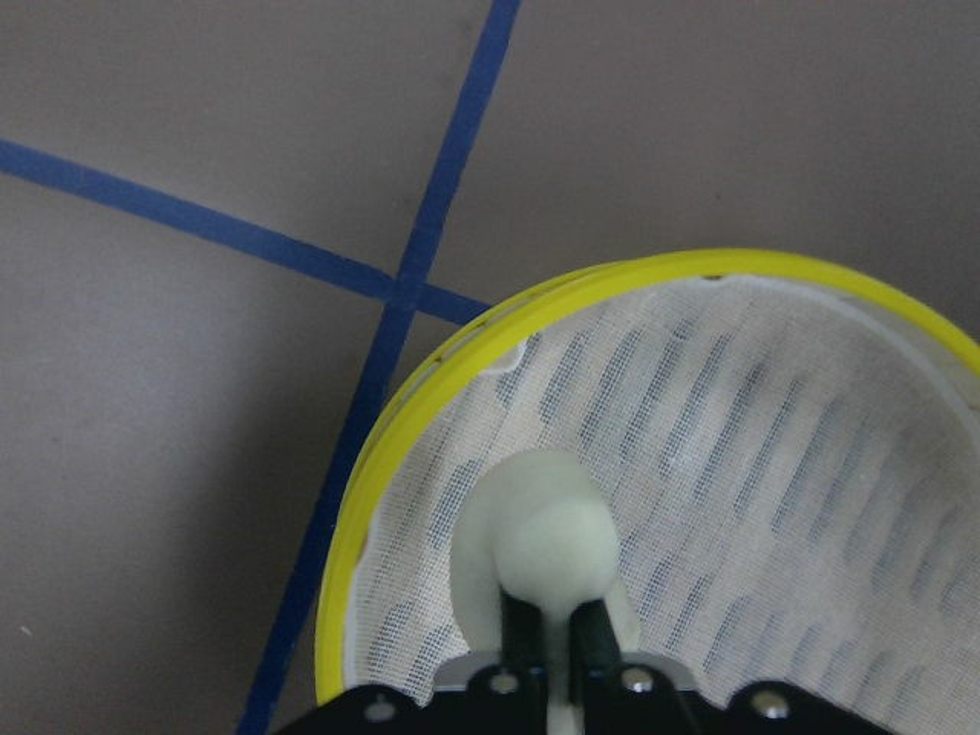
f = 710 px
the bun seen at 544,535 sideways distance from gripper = left: 0.2 centimetres
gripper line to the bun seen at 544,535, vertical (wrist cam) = up: 2.4 centimetres
